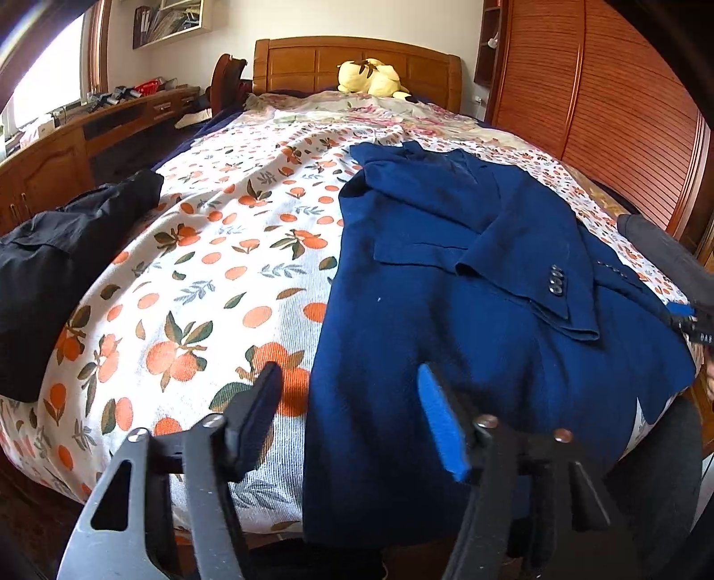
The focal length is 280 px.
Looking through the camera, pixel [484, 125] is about 1.247 metres away.
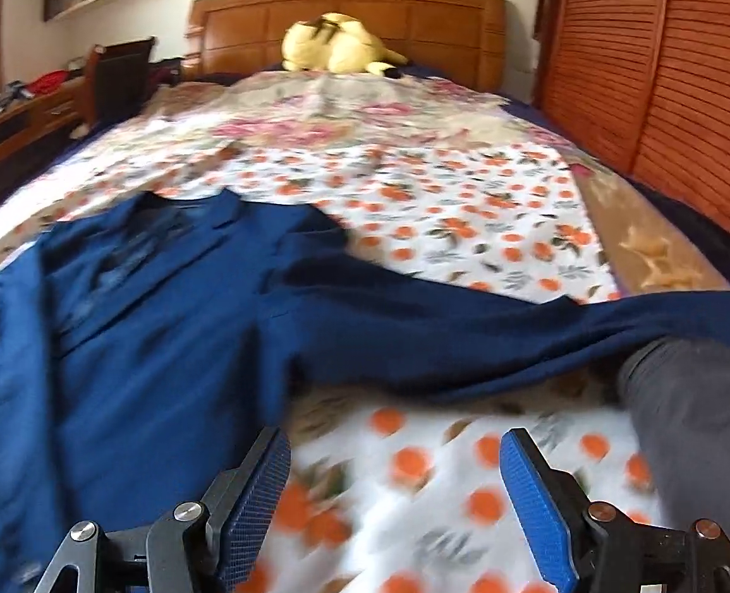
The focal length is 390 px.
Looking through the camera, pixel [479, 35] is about 1.411 metres away.
